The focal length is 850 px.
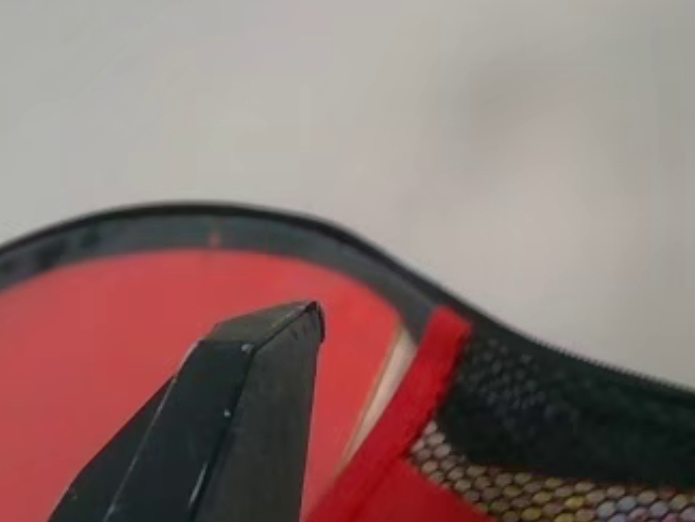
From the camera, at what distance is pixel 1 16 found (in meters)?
0.510

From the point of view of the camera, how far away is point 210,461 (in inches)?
2.63

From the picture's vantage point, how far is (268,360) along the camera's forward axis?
0.082 meters

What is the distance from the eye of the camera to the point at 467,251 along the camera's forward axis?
10.31 inches

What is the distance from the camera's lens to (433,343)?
8.56 inches

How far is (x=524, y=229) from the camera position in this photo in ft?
0.870

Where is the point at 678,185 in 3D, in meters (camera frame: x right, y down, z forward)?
(0.109, -0.025, 0.267)

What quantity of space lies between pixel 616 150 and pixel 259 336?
23.5 cm

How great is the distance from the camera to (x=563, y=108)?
31.5cm

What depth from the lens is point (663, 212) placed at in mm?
258

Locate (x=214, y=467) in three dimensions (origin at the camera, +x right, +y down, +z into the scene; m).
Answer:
(-0.010, 0.016, 0.067)

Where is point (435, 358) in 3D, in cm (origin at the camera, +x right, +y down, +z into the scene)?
(2.2, 2.5, 21.4)

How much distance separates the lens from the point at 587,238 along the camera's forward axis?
0.255 metres
